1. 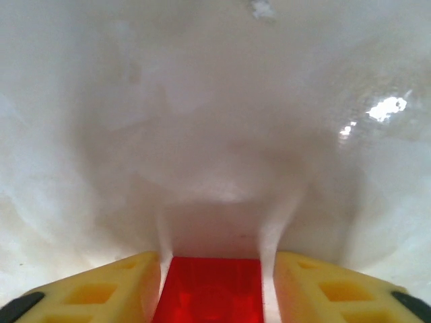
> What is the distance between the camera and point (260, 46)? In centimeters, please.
6.1
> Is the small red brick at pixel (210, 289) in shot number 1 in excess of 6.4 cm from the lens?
yes
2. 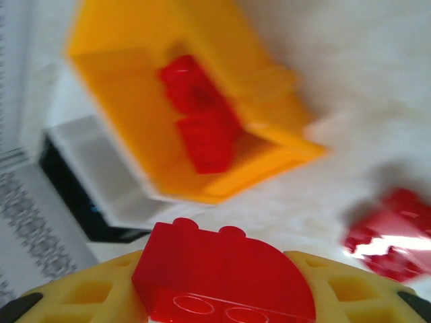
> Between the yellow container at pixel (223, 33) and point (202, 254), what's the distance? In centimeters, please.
12.9
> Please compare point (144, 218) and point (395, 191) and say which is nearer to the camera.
point (395, 191)
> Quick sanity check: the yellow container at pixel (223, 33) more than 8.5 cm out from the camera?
yes
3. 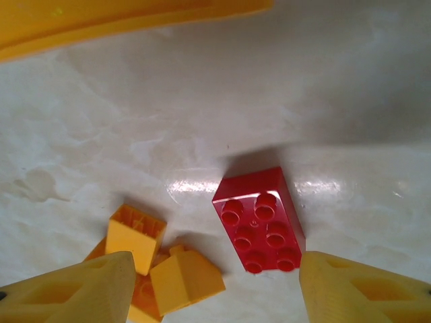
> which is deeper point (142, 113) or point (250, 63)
point (142, 113)
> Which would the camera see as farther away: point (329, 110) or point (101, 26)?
point (329, 110)
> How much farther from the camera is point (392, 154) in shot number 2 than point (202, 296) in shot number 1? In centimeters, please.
9.2
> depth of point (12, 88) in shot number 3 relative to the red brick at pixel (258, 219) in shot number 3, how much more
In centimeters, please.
3.1
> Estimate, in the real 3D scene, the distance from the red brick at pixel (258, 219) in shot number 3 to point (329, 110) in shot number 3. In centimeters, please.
5.5
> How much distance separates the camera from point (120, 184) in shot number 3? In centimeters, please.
16.1
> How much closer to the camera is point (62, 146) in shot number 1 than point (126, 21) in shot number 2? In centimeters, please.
12.9
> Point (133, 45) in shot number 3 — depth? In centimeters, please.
11.7
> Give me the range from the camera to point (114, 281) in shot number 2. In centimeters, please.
6.9
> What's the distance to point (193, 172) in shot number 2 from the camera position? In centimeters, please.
23.4
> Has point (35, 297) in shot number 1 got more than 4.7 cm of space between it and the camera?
yes
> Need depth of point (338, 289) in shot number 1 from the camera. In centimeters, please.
7.1
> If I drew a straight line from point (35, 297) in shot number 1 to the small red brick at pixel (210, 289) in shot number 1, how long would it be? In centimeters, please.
4.6
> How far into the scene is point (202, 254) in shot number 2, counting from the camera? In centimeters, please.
7.6
